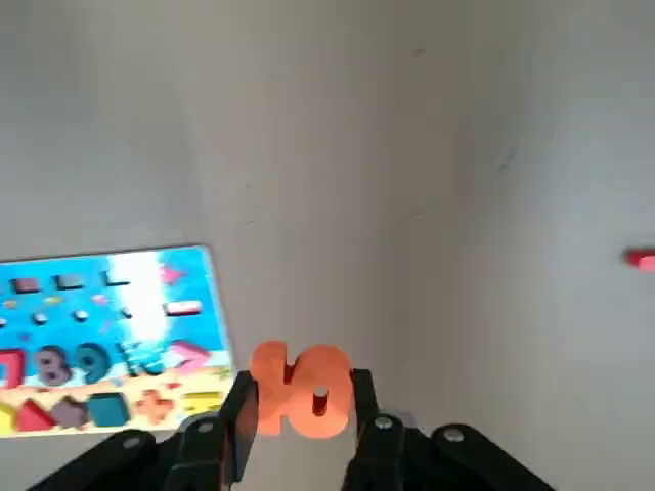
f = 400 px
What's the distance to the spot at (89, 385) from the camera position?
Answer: Approximately 37 centimetres
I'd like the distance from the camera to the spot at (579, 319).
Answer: Approximately 32 centimetres
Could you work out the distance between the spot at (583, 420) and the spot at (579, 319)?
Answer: Approximately 10 centimetres
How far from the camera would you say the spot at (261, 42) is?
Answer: Approximately 27 centimetres
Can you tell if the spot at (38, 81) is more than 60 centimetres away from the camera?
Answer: No
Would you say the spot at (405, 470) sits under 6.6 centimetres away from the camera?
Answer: No
